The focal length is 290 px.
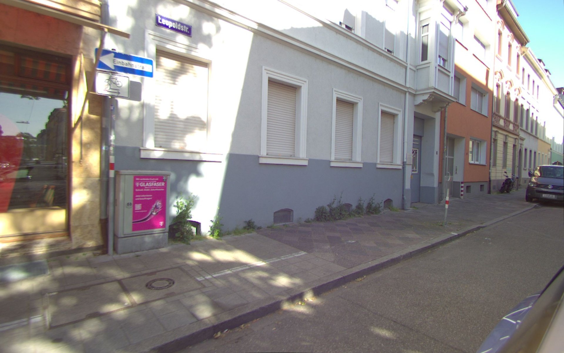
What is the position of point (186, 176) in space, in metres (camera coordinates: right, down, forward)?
(-1.69, 0.06, 5.39)

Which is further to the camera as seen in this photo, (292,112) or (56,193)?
(292,112)

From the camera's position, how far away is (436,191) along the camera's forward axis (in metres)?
12.7

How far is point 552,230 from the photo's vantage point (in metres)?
7.65

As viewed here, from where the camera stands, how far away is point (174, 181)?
17.1ft

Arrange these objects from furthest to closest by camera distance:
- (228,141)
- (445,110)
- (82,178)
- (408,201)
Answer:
(445,110) > (408,201) > (228,141) > (82,178)

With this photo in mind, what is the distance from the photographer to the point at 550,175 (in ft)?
47.5

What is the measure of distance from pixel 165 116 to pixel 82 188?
1.77 metres

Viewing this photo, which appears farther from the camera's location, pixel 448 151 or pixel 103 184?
pixel 448 151

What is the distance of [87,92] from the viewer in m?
4.30

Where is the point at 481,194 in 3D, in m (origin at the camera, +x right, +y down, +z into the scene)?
(11.60, 1.15, 16.66)

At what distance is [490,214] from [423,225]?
4235mm

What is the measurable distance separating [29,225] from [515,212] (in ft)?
46.5

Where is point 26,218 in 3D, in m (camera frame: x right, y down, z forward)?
(-3.66, 0.63, 4.24)

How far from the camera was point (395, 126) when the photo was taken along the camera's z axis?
10638mm

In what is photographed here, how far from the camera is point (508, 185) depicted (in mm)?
19112

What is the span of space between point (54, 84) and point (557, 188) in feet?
63.5

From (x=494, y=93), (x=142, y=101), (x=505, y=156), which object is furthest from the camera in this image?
(x=505, y=156)

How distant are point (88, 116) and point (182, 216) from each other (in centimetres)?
212

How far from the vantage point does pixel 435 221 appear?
8113mm

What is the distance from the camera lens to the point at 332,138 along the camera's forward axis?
26.6 ft

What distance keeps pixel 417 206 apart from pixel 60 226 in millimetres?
10964

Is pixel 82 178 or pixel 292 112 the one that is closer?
pixel 82 178
